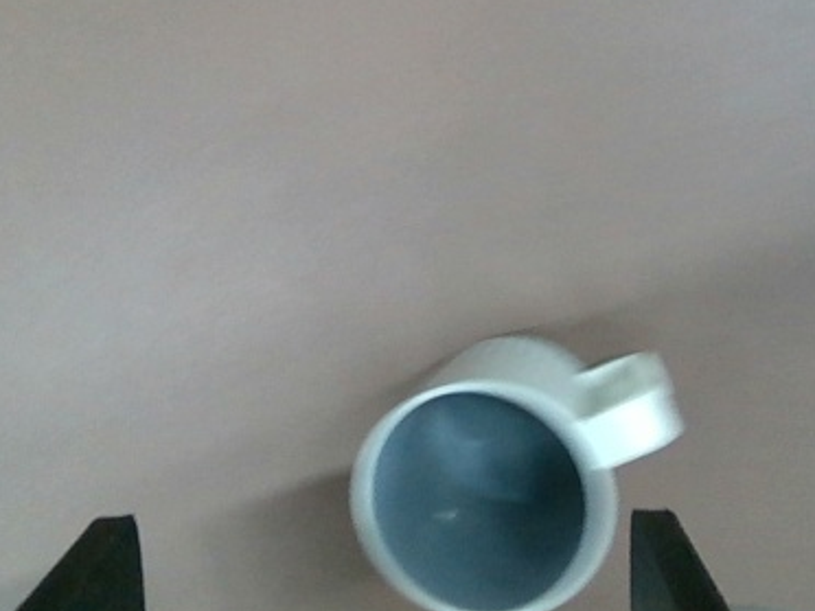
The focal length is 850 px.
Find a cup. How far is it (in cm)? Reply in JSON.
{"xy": [485, 493], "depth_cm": 33.3}
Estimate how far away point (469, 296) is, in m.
0.372
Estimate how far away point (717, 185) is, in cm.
35.3
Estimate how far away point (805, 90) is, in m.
0.343
